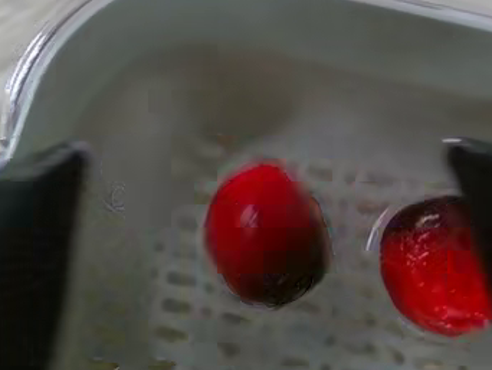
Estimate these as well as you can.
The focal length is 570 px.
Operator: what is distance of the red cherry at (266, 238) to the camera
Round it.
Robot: 12 centimetres
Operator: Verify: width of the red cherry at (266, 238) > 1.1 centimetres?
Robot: yes
